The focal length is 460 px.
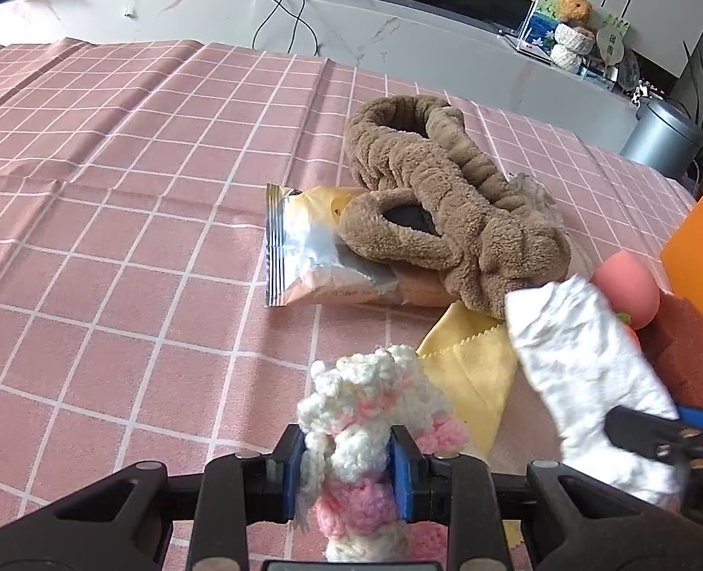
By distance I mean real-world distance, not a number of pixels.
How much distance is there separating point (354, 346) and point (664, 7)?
1.99 m

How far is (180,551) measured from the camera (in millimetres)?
145

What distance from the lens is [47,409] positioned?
171mm

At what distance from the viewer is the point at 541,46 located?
1462mm

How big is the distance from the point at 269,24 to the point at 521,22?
3.112 feet

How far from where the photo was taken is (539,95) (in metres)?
1.41

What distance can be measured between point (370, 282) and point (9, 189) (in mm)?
274

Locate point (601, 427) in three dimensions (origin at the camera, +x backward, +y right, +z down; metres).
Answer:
(-0.167, 0.108, 0.059)

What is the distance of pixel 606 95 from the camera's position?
1.37 meters

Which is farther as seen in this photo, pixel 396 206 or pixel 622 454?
pixel 396 206

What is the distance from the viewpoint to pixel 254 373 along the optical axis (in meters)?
0.21

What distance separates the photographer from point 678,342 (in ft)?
0.83

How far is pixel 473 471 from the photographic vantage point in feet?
0.30

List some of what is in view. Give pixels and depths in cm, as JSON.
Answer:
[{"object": "pink checked tablecloth", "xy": [75, 196], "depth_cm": 27.0}]

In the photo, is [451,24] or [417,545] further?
[451,24]

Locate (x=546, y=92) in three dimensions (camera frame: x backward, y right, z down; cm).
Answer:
(-139.7, 67.7, -69.4)

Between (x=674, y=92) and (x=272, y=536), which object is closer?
(x=272, y=536)

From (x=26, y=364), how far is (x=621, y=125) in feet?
6.06
